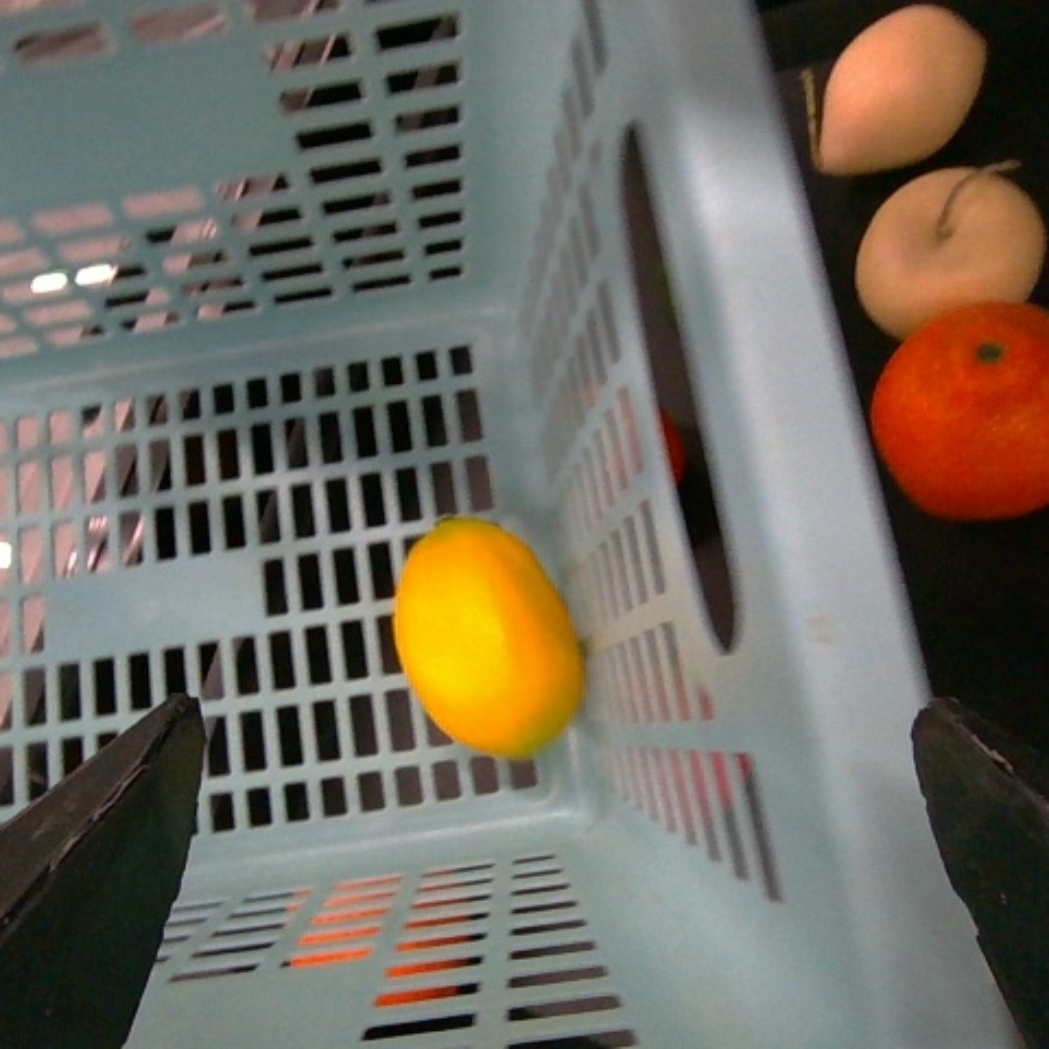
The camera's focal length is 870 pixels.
the lemon aperture needed ... 5.9 centimetres.
the lemon measured length ... 8.4 centimetres.
the lemon z-depth ... 28.2 centimetres.
